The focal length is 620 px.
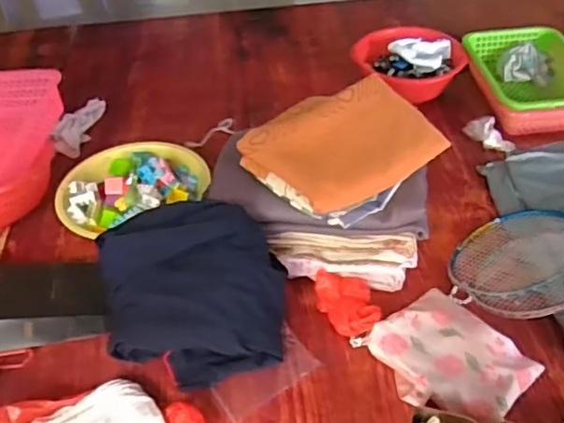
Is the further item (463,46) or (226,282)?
(463,46)

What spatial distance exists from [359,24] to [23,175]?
1.014 metres

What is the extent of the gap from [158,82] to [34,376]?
820 millimetres

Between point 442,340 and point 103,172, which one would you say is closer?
point 442,340

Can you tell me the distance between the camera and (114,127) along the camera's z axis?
1311 mm

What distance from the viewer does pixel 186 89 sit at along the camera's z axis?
142.4 centimetres

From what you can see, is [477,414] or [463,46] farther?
[463,46]

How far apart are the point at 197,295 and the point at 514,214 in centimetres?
53.9

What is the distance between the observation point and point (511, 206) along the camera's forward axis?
3.471ft

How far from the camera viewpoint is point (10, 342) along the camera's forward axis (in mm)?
914

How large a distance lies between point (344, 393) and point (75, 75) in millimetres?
983

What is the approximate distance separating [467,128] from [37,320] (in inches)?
33.18

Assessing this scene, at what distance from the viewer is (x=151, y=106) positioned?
136.9 cm

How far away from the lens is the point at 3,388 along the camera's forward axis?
2.911 ft

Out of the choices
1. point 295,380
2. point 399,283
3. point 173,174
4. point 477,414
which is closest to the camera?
point 477,414

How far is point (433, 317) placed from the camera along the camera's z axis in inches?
33.94

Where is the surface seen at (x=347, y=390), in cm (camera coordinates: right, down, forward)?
(8.9, 24.4, 83.5)

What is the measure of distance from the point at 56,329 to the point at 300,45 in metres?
0.937

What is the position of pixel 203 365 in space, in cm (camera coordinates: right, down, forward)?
(-11.0, 21.8, 87.8)

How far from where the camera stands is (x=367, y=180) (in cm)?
89.3

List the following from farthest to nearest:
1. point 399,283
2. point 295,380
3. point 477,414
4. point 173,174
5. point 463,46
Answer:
point 463,46 → point 173,174 → point 399,283 → point 295,380 → point 477,414

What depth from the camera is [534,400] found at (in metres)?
0.803

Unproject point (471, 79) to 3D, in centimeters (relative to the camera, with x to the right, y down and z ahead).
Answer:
(41.7, -29.1, 133.6)
